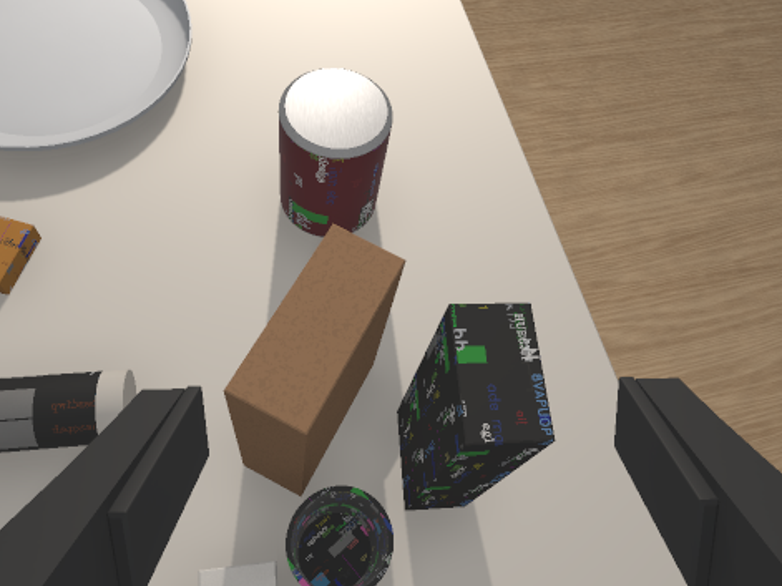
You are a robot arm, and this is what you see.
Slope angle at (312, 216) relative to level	90 deg
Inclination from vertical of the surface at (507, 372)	90 deg
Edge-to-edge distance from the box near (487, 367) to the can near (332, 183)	13.8 cm
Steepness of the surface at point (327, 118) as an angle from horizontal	0 deg
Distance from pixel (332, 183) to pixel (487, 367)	20.2 cm
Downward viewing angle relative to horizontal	64 deg
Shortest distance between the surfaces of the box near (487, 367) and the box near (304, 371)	2.9 cm
